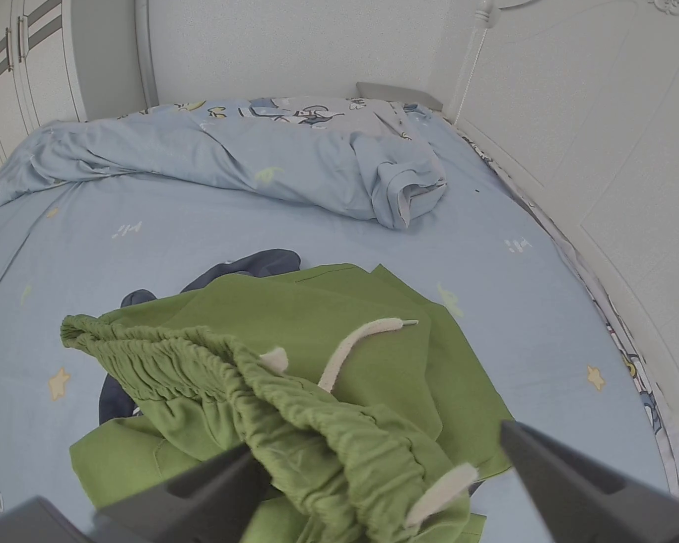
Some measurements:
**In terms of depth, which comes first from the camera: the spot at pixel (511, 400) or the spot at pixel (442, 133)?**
spot at pixel (511, 400)

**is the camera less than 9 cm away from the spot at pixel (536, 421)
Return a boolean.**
false

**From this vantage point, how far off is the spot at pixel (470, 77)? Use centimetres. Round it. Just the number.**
71

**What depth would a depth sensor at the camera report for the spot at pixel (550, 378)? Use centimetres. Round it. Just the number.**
21

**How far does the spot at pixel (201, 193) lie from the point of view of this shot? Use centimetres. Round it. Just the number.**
40

